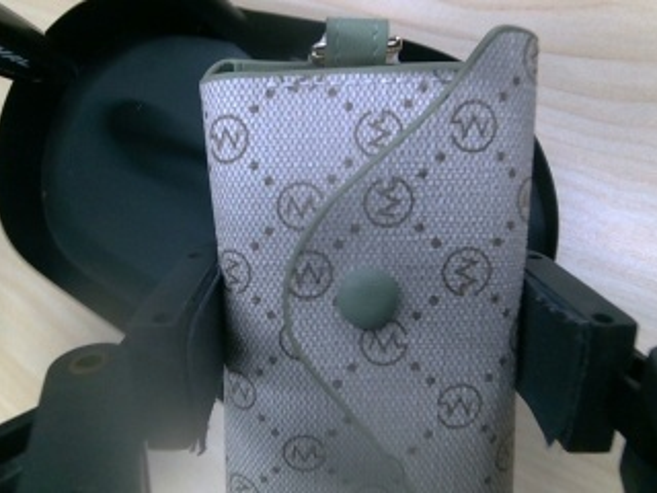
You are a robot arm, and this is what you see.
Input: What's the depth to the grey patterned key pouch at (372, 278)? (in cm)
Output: 8 cm
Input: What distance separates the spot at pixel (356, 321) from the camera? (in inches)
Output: 3 in
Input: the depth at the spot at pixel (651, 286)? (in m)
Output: 0.15 m
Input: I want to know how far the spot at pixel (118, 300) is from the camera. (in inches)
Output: 9 in
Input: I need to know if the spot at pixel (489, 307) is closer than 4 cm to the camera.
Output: no
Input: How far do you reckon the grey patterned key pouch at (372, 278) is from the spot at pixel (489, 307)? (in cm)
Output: 2 cm
